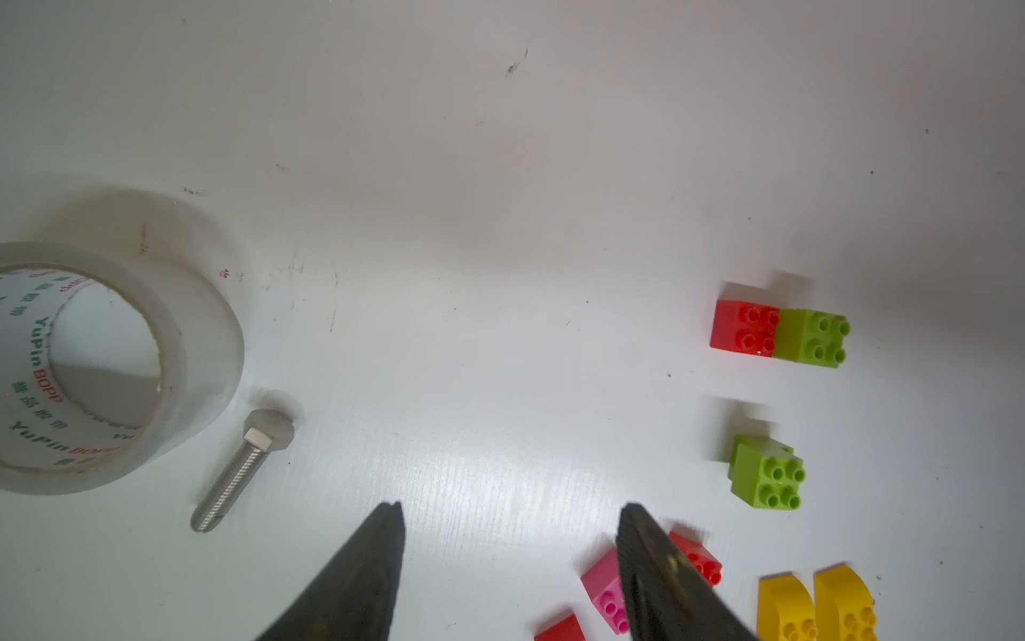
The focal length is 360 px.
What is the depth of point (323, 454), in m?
0.207
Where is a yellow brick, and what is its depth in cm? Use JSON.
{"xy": [785, 602], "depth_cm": 26.3}
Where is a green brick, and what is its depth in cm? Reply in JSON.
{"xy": [766, 470], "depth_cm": 23.2}
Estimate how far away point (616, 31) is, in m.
0.225
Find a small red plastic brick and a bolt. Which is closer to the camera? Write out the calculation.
Small red plastic brick: at (745, 323), depth ≈ 23.7 cm
Bolt: at (268, 430), depth ≈ 18.3 cm
Compare the depths: 18.3 < 23.7
Closer: bolt
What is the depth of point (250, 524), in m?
0.202
